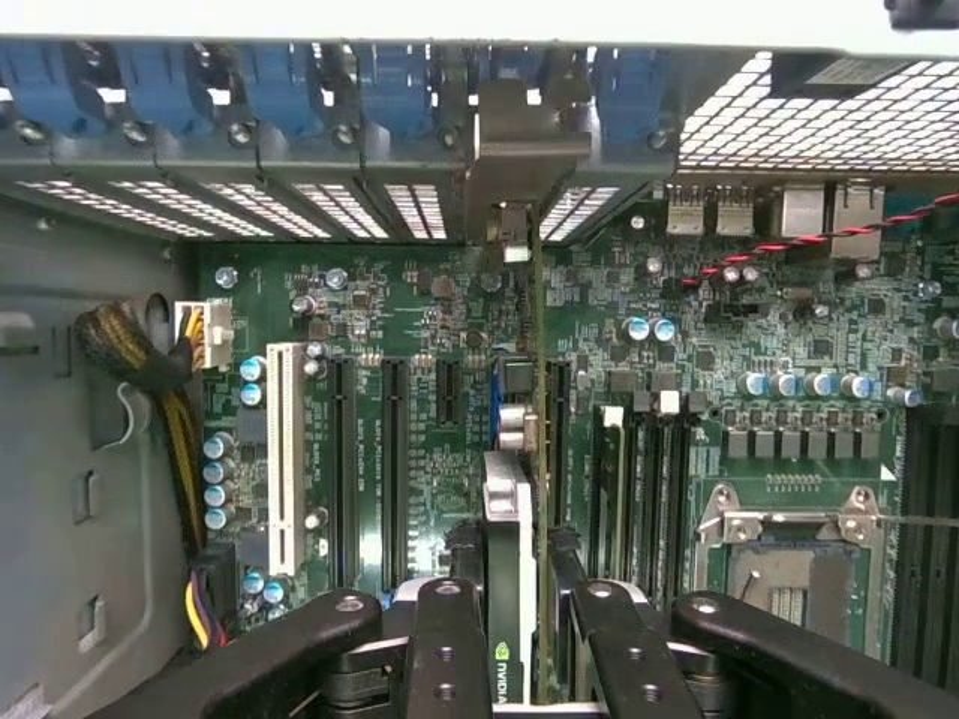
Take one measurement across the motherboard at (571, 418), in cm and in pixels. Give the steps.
Physical size ≈ 27.2 cm
Edge pixels: (203, 403), (903, 433)
Size in pixels = sqrt((903 - 203)^2 + (433 - 403)^2) = 701 px
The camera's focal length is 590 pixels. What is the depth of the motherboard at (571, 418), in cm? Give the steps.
Distance from the camera = focal length * physical size / size in pixels = 590 * 27.2 / 701 = 22.9 cm
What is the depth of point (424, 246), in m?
0.222
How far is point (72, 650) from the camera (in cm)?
16.4
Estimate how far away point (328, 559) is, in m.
0.228
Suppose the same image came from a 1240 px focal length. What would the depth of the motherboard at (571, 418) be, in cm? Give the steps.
Distance from the camera = focal length * physical size / size in pixels = 1240 * 27.2 / 701 = 48.1 cm
